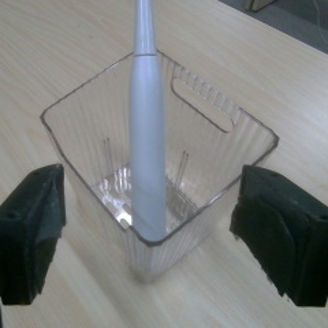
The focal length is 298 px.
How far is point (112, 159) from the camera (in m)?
0.263
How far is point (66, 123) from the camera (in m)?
0.202
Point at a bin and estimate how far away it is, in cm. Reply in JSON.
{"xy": [216, 178], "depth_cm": 21.6}
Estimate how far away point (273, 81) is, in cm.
35.6
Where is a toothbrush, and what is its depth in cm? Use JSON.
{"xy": [148, 137], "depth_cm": 18.8}
